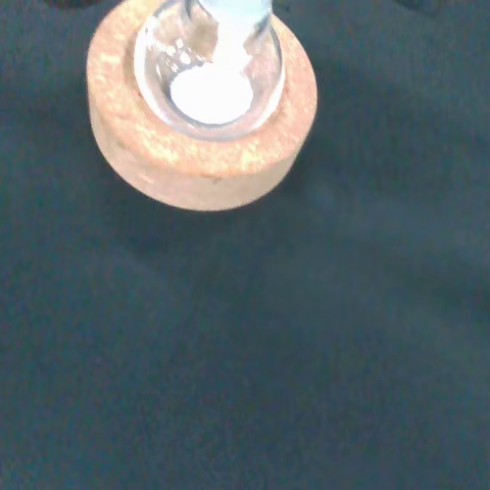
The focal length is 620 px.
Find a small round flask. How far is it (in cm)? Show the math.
Position in the image: (209, 74)
Opposite edges: (135, 70), (284, 70)
Size in pixels = 284 − 135 = 149 px
True size ≈ 4.9 cm
Distance = focal length × true size / size in pixels = 620 × 4.9 / 149 = 20.4 cm
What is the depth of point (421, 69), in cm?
28.7
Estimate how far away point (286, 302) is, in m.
0.227
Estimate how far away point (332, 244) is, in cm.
24.1
